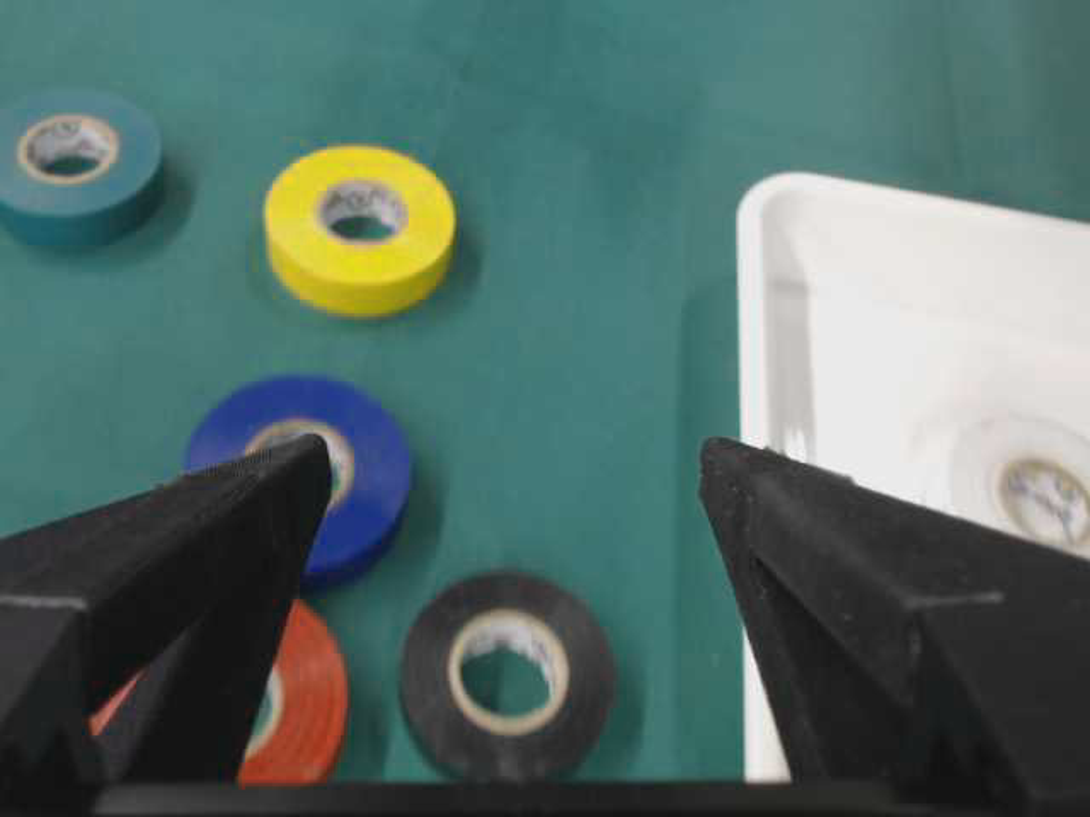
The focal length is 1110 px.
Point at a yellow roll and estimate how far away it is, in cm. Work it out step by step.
Pixel: (346, 276)
Opposite edges: (266, 231), (453, 231)
Span in the image = 453 - 266 = 187 px
Real span: about 7.1 cm
Distance = focal length * real span / span in the image = 1110 * 7.1 / 187 = 42.1 cm
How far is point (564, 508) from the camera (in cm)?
38.8
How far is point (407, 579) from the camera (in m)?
0.364
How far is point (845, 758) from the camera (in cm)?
11.6
